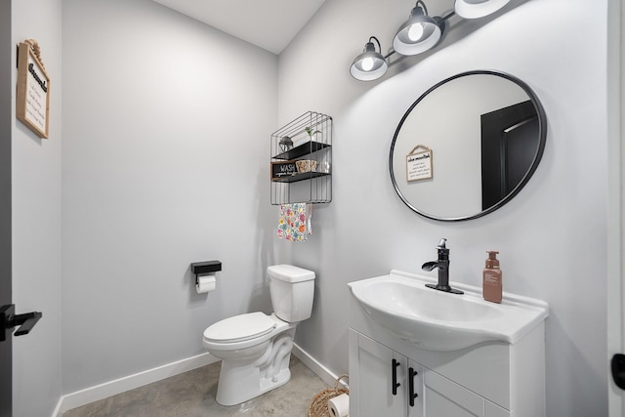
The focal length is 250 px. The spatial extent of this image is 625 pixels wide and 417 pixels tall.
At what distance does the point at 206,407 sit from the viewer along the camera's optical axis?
1.58 meters

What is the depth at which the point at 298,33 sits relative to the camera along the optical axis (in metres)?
2.20

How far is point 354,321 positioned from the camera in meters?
1.19

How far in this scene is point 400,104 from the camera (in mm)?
1377

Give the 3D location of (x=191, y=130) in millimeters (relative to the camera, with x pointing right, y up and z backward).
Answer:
(-954, 618, -2008)

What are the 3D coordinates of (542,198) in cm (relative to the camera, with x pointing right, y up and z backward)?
(82, 3, -90)

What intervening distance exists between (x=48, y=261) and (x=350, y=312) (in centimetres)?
159

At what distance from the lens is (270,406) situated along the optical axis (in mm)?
1596

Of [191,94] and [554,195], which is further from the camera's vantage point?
[191,94]

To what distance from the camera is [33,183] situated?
45.6 inches

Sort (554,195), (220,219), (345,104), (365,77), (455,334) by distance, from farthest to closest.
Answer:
(220,219) → (345,104) → (365,77) → (554,195) → (455,334)

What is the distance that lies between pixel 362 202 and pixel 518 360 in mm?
1030

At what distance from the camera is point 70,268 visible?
1593 millimetres

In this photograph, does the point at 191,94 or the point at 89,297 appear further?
the point at 191,94

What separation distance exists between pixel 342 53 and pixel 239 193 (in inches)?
53.2

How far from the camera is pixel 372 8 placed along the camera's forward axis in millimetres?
1520

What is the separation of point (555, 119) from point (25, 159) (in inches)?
81.4

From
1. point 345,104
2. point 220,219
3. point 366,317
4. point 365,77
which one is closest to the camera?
point 366,317

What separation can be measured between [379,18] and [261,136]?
4.30ft

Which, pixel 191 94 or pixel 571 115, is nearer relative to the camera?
pixel 571 115

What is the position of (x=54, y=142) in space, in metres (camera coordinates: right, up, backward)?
(-1.47, 0.38, -1.45)

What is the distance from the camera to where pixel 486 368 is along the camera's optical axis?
0.73 metres

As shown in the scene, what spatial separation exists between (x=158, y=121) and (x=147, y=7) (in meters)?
0.83
